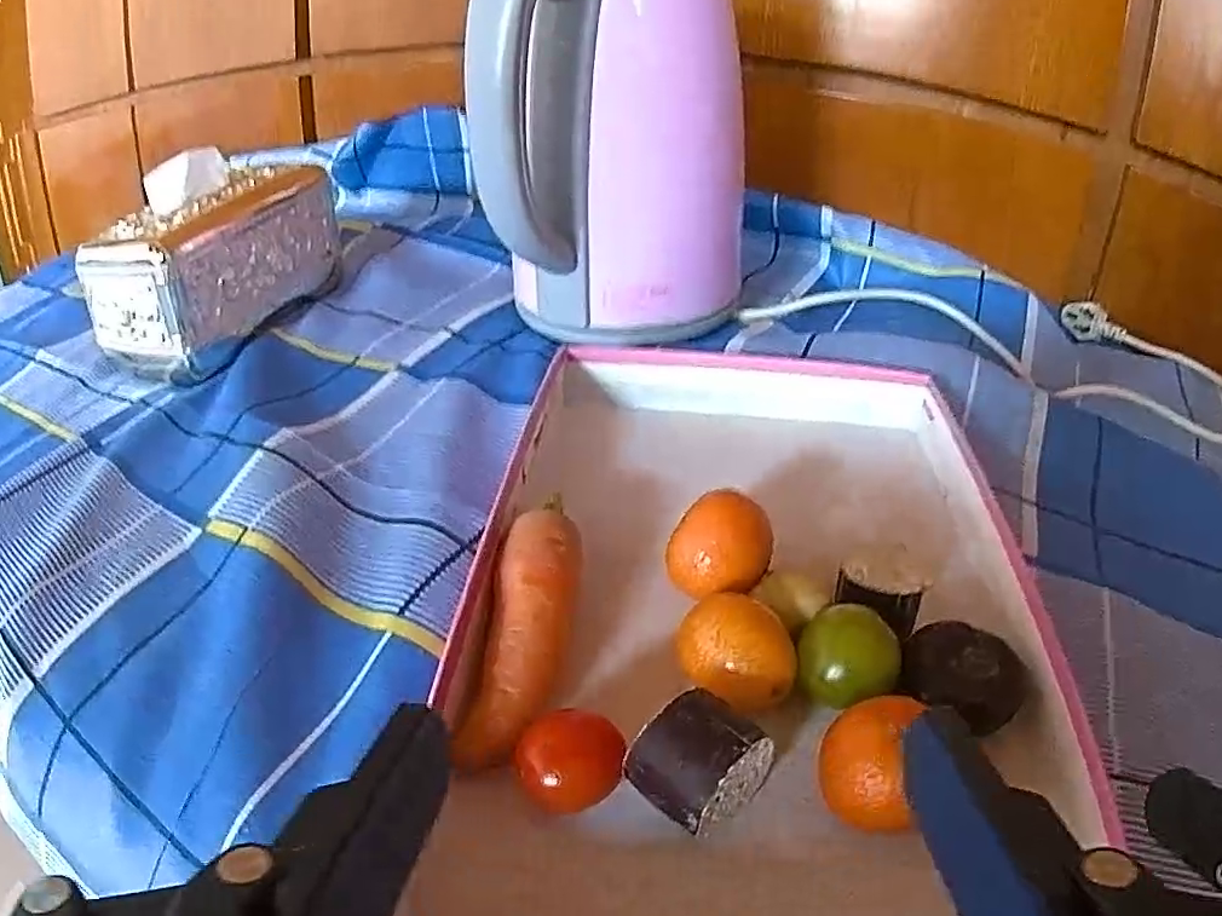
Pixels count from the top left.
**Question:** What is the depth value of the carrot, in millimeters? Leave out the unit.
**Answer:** 227

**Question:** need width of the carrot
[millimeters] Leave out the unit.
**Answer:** 24

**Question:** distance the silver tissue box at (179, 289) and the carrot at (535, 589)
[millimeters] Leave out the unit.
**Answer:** 315

